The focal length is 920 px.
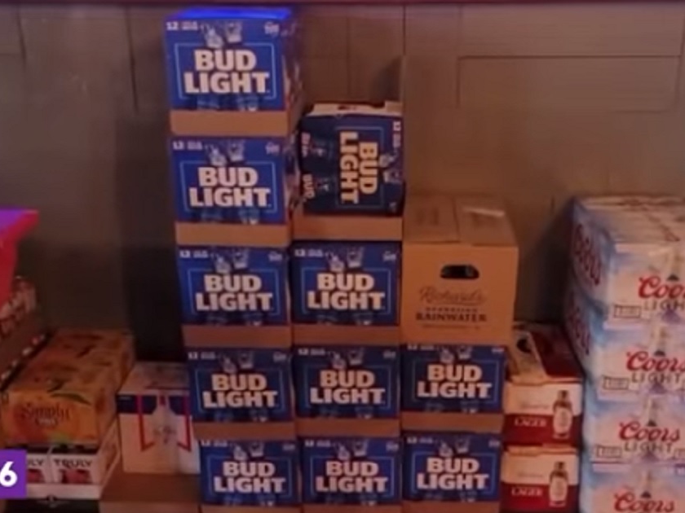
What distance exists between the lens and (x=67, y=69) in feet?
6.88

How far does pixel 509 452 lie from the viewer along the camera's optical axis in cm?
200

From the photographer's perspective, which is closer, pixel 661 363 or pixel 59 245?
pixel 661 363

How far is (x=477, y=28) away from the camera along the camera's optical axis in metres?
2.00

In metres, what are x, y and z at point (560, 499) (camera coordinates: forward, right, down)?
(2.03, 0.48, 0.54)

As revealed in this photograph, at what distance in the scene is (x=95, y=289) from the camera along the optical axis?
228 cm

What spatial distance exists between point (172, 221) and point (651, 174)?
1127 mm

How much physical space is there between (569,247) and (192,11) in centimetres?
103

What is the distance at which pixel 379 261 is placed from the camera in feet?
5.90

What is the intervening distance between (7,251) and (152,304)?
877 millimetres

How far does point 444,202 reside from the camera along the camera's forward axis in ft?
6.80

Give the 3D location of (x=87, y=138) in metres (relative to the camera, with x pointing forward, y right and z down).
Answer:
(2.15, -0.59, -0.27)

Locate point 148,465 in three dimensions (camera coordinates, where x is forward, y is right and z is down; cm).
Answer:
(213, -44, 48)

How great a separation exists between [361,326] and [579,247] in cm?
54

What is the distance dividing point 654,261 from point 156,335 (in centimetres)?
121

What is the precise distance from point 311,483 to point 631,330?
749mm

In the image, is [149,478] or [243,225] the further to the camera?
[149,478]

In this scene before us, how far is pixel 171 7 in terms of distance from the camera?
2.02 m

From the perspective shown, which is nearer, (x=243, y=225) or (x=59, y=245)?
(x=243, y=225)

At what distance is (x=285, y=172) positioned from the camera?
5.65ft

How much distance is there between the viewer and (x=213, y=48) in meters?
1.63
